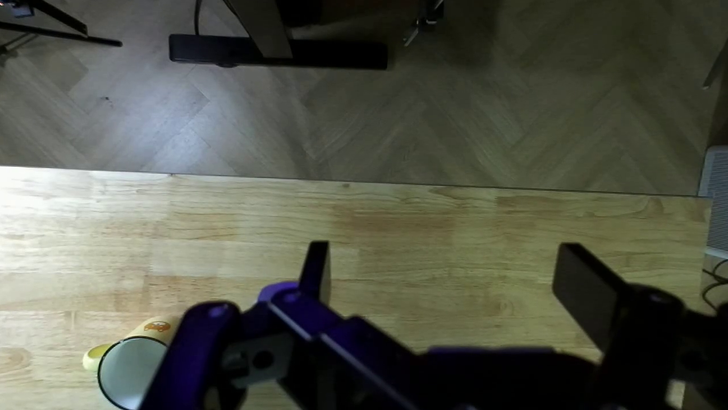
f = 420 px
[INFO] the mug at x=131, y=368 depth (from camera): 0.52m
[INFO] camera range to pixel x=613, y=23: 1.40m
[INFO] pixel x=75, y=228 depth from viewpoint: 0.55m
